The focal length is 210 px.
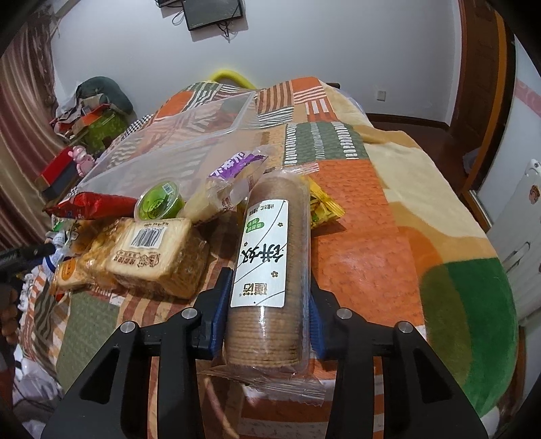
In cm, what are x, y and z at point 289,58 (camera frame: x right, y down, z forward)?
(18.6, -120.8, 115.3)

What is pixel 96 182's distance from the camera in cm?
20.5

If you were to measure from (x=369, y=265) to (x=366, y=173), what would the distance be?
11.5 centimetres

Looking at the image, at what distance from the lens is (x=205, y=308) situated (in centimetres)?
8.5

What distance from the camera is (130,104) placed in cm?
129.5

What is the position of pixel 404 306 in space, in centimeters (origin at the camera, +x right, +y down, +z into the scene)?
(8.3, 4.8, 9.5)

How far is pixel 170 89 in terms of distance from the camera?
1306 mm

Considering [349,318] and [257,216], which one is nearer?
[349,318]

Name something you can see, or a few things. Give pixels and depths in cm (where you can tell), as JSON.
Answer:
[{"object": "patchwork bedspread", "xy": [355, 203], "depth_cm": 17.6}, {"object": "wooden door", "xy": [484, 84]}, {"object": "purple-labelled pack", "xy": [233, 176], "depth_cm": 12.2}, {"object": "green cup", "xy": [161, 203], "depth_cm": 18.5}, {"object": "clear plastic bin", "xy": [176, 149]}, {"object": "red bag", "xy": [91, 204], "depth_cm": 14.4}]

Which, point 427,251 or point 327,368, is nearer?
point 327,368

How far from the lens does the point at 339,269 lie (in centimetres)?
13.1

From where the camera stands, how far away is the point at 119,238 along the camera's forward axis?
0.159 meters

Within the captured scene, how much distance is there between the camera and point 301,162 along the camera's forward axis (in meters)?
0.235

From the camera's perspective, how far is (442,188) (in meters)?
0.166

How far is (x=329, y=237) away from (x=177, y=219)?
4.66 inches

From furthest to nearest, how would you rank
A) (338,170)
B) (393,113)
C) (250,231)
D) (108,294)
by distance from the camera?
(393,113)
(338,170)
(108,294)
(250,231)

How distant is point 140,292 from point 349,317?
0.162 meters

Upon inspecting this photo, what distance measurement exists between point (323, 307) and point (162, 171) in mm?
193
